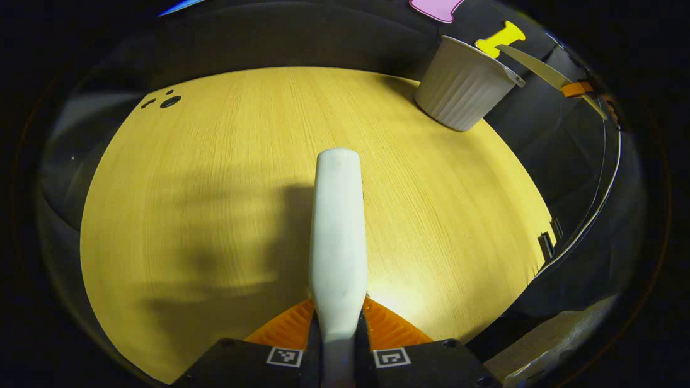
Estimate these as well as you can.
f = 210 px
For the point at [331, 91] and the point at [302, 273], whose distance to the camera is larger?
the point at [331, 91]
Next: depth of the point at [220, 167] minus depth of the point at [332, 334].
106 millimetres
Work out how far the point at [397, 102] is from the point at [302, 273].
375 millimetres
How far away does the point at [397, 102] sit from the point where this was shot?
355 millimetres
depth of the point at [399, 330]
85 millimetres
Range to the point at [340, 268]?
103 millimetres
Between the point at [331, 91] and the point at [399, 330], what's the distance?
383 millimetres
